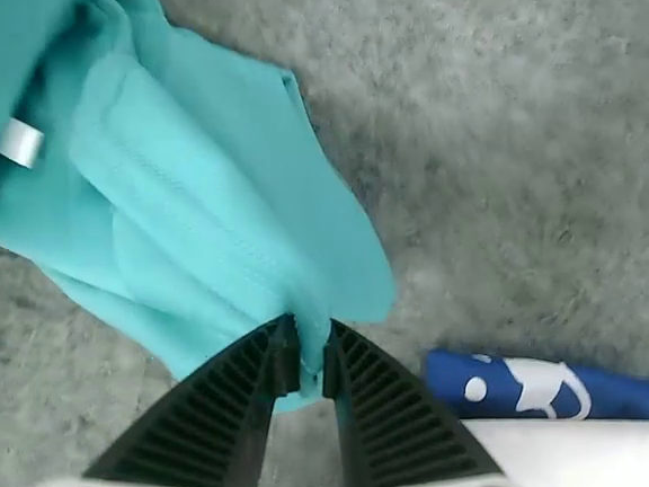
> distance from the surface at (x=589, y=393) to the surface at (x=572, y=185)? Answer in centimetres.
9.4 centimetres
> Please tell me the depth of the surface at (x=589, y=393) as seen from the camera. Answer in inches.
8.7 inches
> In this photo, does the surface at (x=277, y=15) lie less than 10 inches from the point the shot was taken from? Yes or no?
Yes
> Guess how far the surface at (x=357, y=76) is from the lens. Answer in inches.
8.3 inches
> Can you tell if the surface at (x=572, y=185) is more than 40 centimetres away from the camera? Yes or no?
No
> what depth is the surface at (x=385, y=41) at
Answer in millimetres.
209 millimetres
